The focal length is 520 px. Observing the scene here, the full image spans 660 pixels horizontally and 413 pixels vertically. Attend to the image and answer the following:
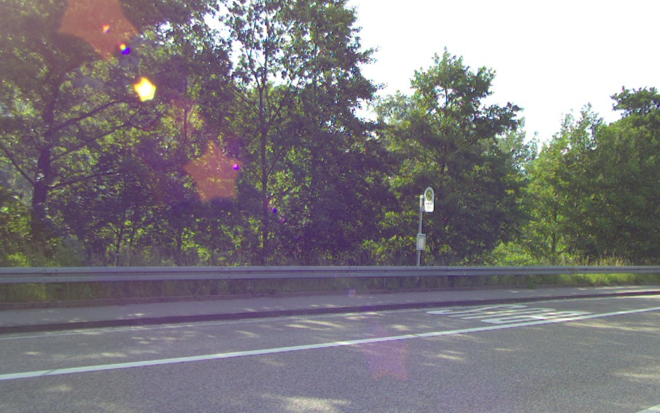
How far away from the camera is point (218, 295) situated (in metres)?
12.8

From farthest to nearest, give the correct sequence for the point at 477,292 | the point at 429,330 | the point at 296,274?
1. the point at 477,292
2. the point at 296,274
3. the point at 429,330

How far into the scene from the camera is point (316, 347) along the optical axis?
26.4 ft

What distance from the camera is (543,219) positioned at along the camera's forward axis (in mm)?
31861

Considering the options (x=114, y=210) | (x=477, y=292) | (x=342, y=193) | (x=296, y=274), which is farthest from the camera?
(x=342, y=193)

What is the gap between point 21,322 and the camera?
8995 mm

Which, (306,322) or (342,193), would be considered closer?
(306,322)

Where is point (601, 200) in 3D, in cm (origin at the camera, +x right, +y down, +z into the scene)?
(1392, -27, 2750)

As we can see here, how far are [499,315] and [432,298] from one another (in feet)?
9.11

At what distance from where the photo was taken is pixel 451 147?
21.1 metres

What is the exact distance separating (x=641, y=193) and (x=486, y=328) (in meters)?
20.7

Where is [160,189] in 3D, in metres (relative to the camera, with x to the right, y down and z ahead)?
(-5.47, -0.50, 16.85)

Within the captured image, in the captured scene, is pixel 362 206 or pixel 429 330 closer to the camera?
pixel 429 330

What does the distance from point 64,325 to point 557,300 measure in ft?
45.3

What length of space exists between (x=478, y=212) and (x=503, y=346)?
1228 cm

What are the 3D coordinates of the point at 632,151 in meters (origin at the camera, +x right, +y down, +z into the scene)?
(16.01, -2.78, 28.56)

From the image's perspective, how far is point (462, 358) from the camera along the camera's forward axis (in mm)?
7454

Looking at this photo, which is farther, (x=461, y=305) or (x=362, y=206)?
(x=362, y=206)

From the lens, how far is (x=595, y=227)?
27.5 m

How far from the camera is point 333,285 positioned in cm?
1493

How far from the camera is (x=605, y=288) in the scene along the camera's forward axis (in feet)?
66.8

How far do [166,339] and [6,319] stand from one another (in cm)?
324

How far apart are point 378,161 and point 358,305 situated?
8951 mm
